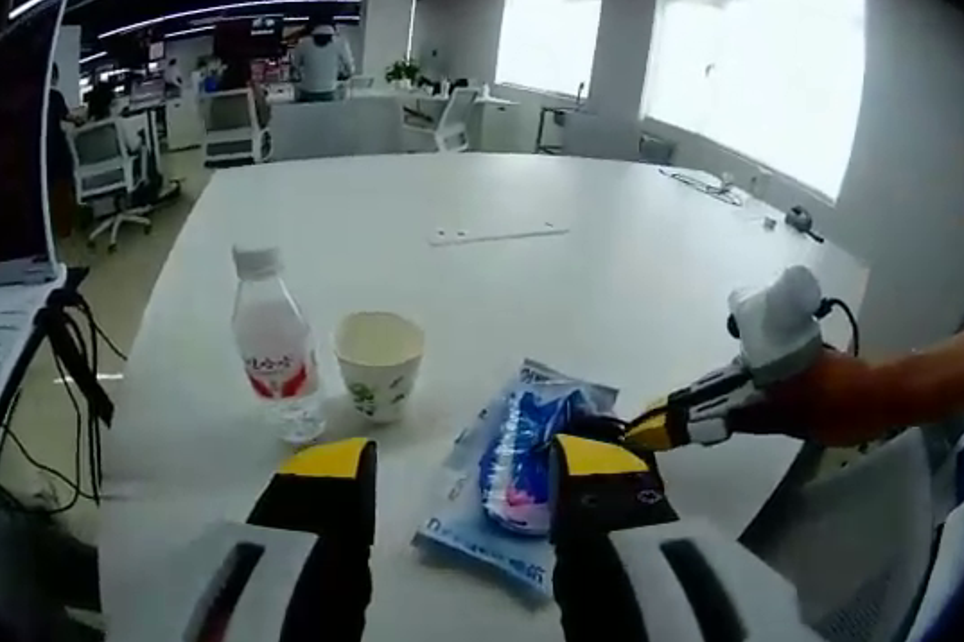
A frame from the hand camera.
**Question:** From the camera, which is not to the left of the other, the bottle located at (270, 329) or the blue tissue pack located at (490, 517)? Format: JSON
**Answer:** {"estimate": "the blue tissue pack"}

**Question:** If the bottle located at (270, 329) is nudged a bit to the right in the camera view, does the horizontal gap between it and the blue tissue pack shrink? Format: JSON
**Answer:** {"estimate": "yes"}

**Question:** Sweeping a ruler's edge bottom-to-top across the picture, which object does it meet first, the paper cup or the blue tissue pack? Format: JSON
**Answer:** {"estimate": "the blue tissue pack"}

